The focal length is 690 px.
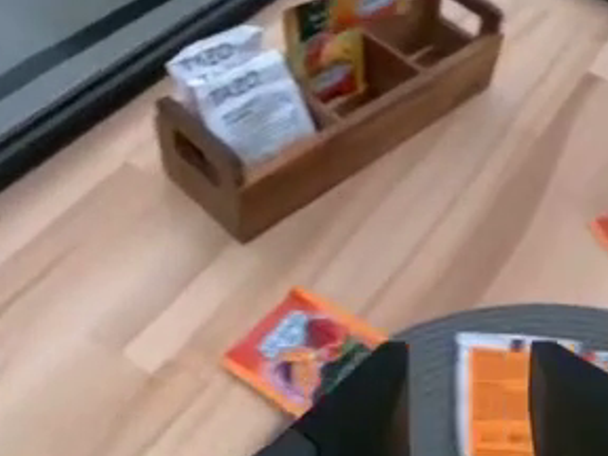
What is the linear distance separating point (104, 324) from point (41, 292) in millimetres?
42

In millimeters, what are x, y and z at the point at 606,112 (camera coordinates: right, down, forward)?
(237, -91, 509)

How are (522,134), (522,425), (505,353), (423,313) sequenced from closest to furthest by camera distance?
(522,425) < (505,353) < (423,313) < (522,134)

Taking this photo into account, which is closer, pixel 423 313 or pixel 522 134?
pixel 423 313

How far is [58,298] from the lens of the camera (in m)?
0.394

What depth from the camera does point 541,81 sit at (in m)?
0.531

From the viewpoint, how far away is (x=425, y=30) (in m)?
0.532

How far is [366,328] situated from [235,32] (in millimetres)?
193

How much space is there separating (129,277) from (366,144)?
166 millimetres

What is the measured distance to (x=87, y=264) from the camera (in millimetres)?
408

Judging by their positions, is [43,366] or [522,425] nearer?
[522,425]

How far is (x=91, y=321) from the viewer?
0.384m

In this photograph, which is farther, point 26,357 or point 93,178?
point 93,178

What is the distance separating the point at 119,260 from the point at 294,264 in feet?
0.325

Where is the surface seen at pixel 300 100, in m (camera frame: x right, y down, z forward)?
(0.000, -0.079, 0.435)

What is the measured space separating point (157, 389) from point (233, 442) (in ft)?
0.162

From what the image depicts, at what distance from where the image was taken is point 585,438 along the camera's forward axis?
0.073 meters

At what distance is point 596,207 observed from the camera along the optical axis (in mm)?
445

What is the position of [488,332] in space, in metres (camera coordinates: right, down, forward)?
(0.106, 0.060, 0.378)

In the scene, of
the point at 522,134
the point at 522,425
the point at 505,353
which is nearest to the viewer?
the point at 522,425

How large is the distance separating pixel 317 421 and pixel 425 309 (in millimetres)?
322

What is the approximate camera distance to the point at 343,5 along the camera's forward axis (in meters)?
0.369

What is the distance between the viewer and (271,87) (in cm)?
42.1
